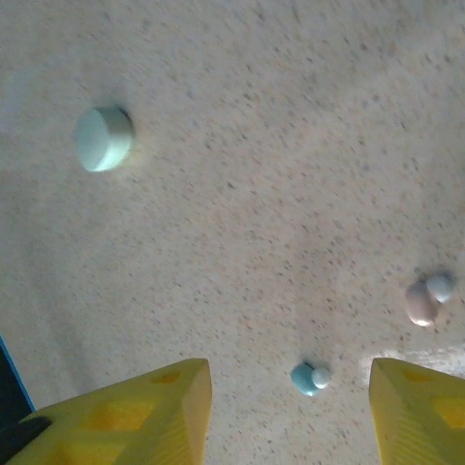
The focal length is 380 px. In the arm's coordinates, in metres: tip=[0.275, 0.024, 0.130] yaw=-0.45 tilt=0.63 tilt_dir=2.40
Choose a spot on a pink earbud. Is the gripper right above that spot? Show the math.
Pink earbud: at (421, 302)
Spot straight below the gripper: (430, 246)
Gap right in the image ≈ 0.001 m
Gap up in the image ≈ -0.026 m
Image right, in the arm's axes = (cos(yaw), sin(yaw)) = (cos(-0.45), sin(-0.45)) = (0.900, -0.435)
Image up, in the arm's axes = (-sin(yaw), cos(yaw)) = (0.435, 0.900)
Move = gap right * image right + gap up * image up = 0.001 * (0.900, -0.435) + (-0.026) * (0.435, 0.900) = (-0.010, -0.024) m
Target = tip + move = (0.275, 0.024) + (-0.010, -0.024) = (0.265, 0.000) m
Length of the move = sqrt((-0.010)^2 + (-0.024)^2) = 0.026 m
Lined up (within 0.02 m)? 0.026 >= 0.02, so no
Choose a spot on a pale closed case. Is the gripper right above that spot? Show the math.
Pale closed case: at (103, 139)
Spot straight below the gripper: (430, 246)
Gap right in the image ≈ -0.238 m
Gap up in the image ≈ 0.051 m
Image right, in the arm's axes = (cos(yaw), sin(yaw)) = (cos(-0.45), sin(-0.45)) = (0.900, -0.435)
Image up, in the arm's axes = (-sin(yaw), cos(yaw)) = (0.435, 0.900)
Move = gap right * image right + gap up * image up = -0.238 * (0.900, -0.435) + 0.051 * (0.435, 0.900) = (-0.192, 0.149) m
Target = tip + move = (0.275, 0.024) + (-0.192, 0.149) = (0.083, 0.173) m
Length of the move = sqrt((-0.192)^2 + 0.149^2) = 0.243 m
Lined up (within 0.02 m)? 0.243 >= 0.02, so no
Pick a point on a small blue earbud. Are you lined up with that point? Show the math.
Small blue earbud: at (307, 378)
Spot straight below the gripper: (430, 246)
Gap right in the image ≈ -0.067 m
Gap up in the image ≈ -0.101 m
Image right, in the arm's axes = (cos(yaw), sin(yaw)) = (cos(-0.45), sin(-0.45)) = (0.900, -0.435)
Image up, in the arm's axes = (-sin(yaw), cos(yaw)) = (0.435, 0.900)
Move = gap right * image right + gap up * image up = -0.067 * (0.900, -0.435) + (-0.101) * (0.435, 0.900) = (-0.104, -0.062) m
Target = tip + move = (0.275, 0.024) + (-0.104, -0.062) = (0.171, -0.038) m
Length of the move = sqrt((-0.104)^2 + (-0.062)^2) = 0.121 m
Lined up (within 0.02 m)? 0.121 >= 0.02, so no
